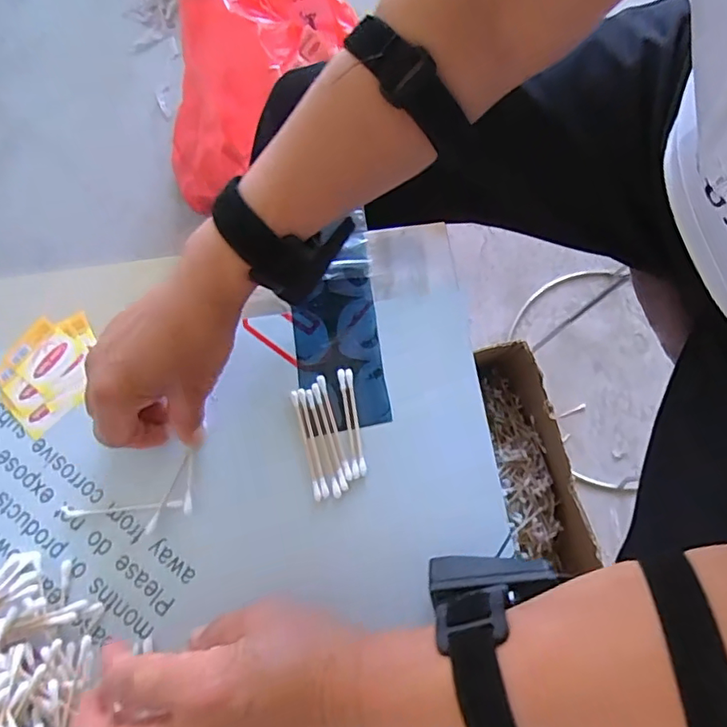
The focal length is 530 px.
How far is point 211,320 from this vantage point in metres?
0.297

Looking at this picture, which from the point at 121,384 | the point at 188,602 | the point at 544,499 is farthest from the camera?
the point at 544,499

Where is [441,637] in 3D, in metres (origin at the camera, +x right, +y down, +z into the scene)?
(0.038, 0.129, 0.266)

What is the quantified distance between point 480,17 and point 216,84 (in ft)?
2.228

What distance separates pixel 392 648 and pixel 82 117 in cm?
118.7

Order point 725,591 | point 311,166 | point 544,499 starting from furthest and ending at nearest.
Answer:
point 544,499 → point 311,166 → point 725,591

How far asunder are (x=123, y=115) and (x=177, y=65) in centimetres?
16.6

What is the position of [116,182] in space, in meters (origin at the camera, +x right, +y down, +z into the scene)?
(-0.572, -0.424, 1.220)

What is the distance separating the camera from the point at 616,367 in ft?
2.742

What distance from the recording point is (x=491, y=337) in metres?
0.867

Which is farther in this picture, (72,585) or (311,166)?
(72,585)

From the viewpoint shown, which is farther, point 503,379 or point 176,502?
point 503,379

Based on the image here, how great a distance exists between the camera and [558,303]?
2.825 ft

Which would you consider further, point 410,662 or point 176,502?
point 176,502

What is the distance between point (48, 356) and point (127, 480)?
0.106m

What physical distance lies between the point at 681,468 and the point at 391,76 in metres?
0.334

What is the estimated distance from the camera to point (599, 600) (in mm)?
251

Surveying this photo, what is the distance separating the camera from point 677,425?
388 mm

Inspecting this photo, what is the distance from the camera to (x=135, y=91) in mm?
1050

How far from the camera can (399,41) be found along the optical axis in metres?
0.230

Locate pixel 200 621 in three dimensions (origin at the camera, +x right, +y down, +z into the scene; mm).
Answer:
(-98, 154, 346)

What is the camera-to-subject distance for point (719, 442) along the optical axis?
371mm

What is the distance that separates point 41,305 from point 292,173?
23.9 cm
